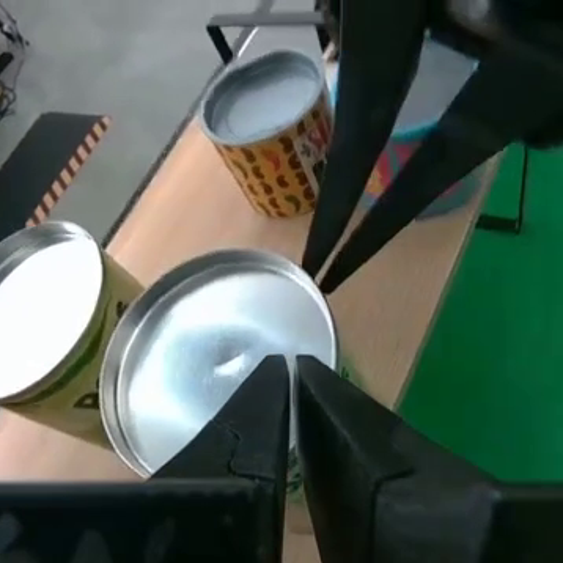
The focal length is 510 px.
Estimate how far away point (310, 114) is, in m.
0.226
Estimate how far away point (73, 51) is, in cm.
268.6
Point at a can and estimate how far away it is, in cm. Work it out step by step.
Position in the image: (44, 293)
Edge pixels: (15, 411), (79, 229)
Apparent size = sqrt((79 - 15)**2 + (411 - 229)**2) = 193 px
Real size ~ 6.5 cm
Distance = focal length * real size / apparent size = 510 * 6.5 / 193 = 17.2 cm
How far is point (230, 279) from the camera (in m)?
0.145
